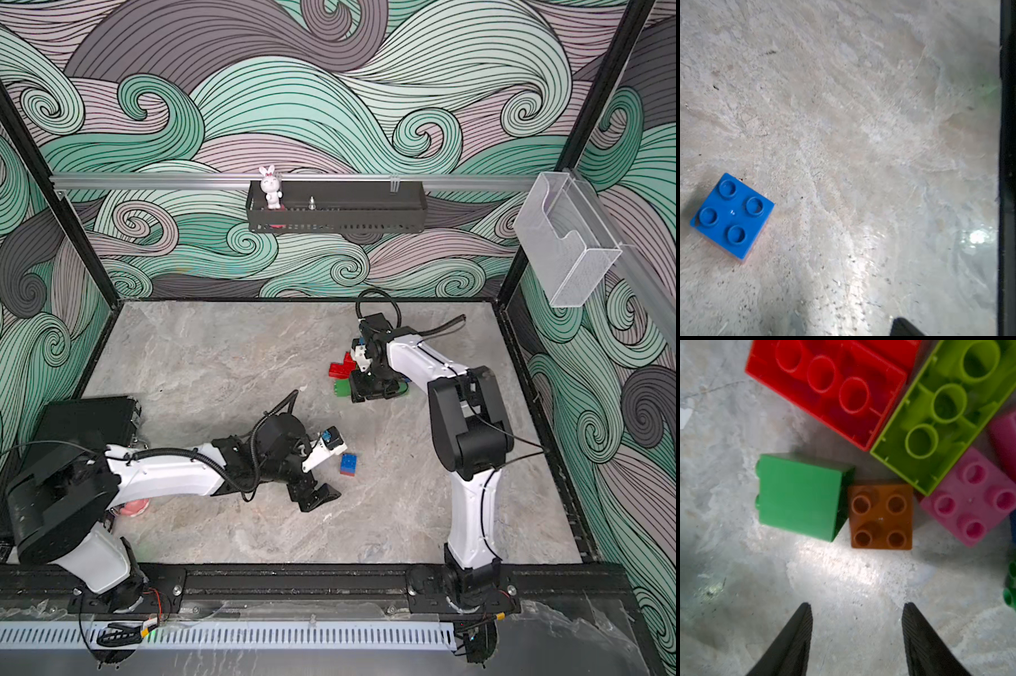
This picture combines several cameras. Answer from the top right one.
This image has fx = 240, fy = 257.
does the blue brick at [732, 216] sit closer to the lens than the spot at [874, 42] does
Return a boolean.
=> True
between the spot at [732, 321] and the spot at [822, 304] which is further from camera
=> The spot at [822, 304].
dist the spot at [732, 321] to the blue brick at [732, 216], in meters?
=> Approx. 0.061 m.
What distance separates the spot at [871, 272] from the camera, in meters?
=> Approx. 0.164 m.
Estimate how far from the lens the spot at [854, 178] is. (in meters)
=> Approx. 0.190 m.
closer one? the spot at [848, 263] / the spot at [904, 9]
=> The spot at [848, 263].
